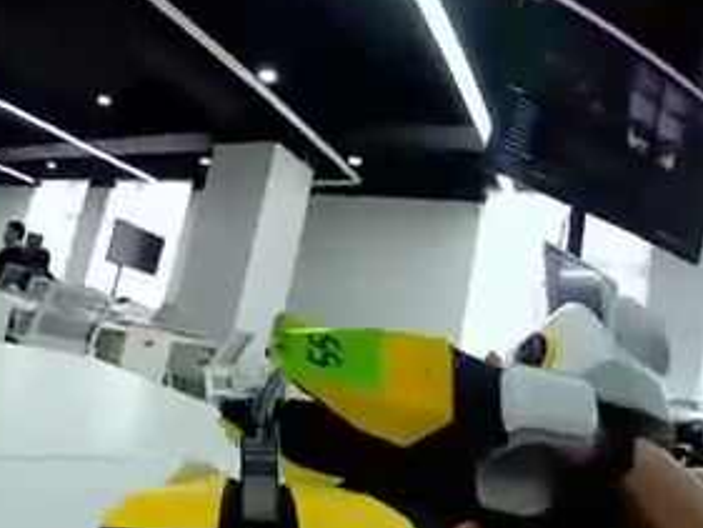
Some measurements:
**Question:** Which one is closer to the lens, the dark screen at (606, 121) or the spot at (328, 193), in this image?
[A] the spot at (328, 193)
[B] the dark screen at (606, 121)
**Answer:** B

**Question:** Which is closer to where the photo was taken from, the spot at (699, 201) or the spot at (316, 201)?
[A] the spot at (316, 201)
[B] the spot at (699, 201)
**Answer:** B

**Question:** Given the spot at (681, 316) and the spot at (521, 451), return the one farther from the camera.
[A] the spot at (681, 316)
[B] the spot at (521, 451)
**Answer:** A

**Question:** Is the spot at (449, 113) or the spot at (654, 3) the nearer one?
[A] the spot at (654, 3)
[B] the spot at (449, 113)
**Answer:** A

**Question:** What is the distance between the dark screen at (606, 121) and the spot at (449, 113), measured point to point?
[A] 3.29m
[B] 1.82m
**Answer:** A

